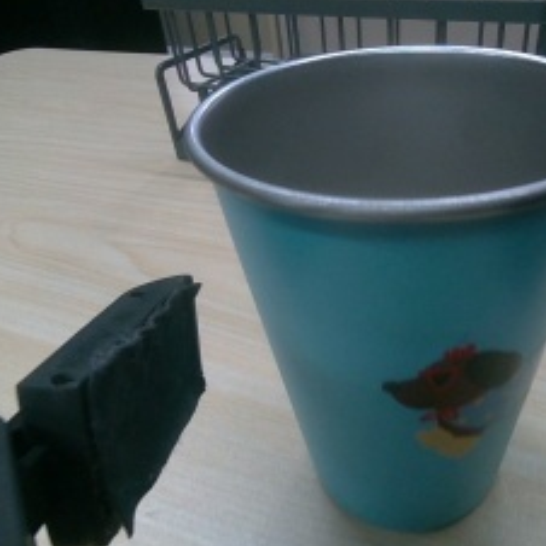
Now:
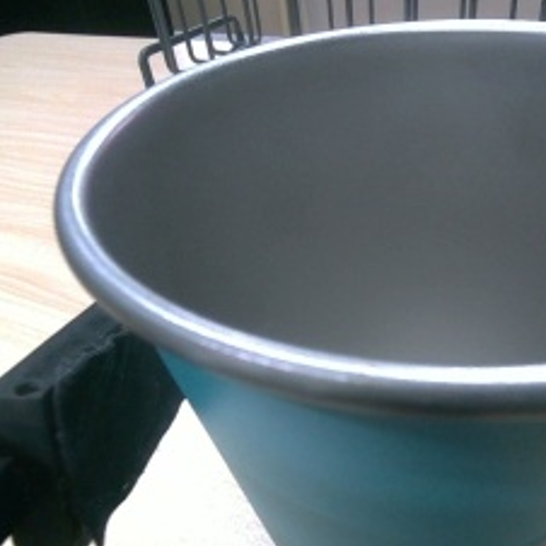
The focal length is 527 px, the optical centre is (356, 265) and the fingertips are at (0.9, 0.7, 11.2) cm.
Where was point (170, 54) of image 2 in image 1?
[182, 68]
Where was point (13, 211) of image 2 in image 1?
[45, 205]
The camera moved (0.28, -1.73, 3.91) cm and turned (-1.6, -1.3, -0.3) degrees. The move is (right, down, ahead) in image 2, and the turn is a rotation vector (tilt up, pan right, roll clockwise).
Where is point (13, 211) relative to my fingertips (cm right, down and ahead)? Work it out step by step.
In image 1: (45, 205)
Lens distortion: small
Without the rotation = (45, 205) rotated by (1.6, 1.3, 0.3) degrees = (60, 189)
Disparity in x = 60 - 13 = 47 px
Pixels from centre = 60 - 356 = -296 px
Depth = (focal length * move right - pixels from centre * move ahead) / disparity = (527 * 0.28 - (-296) * 3.91) / 47 = (147.56 - (-1157.36)) / 47 = 1304.92 / 47 = 27.8 cm
Right of the camera ~ -18.3 cm
Down from the camera ~ -2.9 cm
From the fingertips = (right, down, depth) - fingertips = (-18.3, -2.9, 27.8) - (0.9, 0.7, 11.2) = (-19.2, -3.6, 16.6) cm
Between the fingers? no
